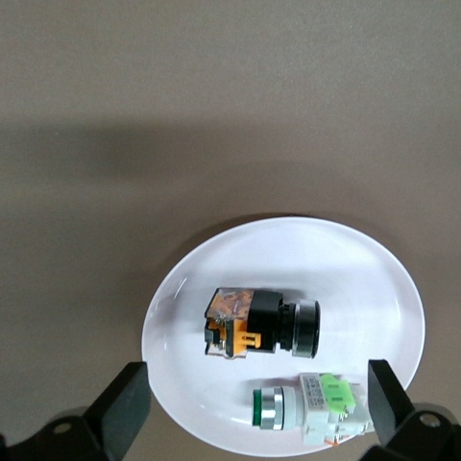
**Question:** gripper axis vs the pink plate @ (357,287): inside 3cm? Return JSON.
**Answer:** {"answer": false}

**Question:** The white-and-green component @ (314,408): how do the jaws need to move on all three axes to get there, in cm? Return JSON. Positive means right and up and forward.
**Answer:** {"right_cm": 3.3, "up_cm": -6.5, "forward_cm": 7.2}

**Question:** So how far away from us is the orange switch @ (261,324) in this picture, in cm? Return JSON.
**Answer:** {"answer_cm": 21.0}

